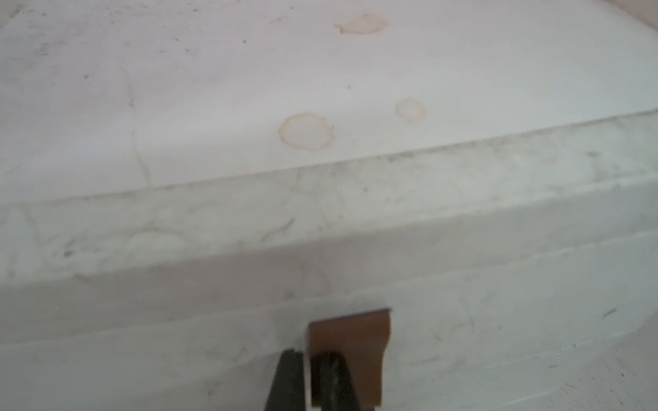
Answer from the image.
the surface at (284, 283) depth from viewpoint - 0.08 meters
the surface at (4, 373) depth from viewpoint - 0.08 meters
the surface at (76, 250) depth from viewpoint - 0.07 meters
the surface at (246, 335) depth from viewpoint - 0.09 meters
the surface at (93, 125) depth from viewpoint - 0.10 meters
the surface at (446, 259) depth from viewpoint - 0.08 meters
